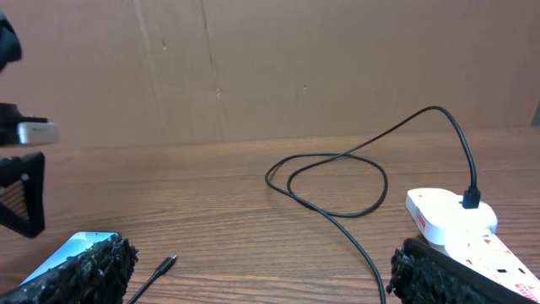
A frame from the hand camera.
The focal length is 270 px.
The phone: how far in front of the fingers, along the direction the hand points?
21.4cm
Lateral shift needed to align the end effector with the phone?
25.7cm to the left
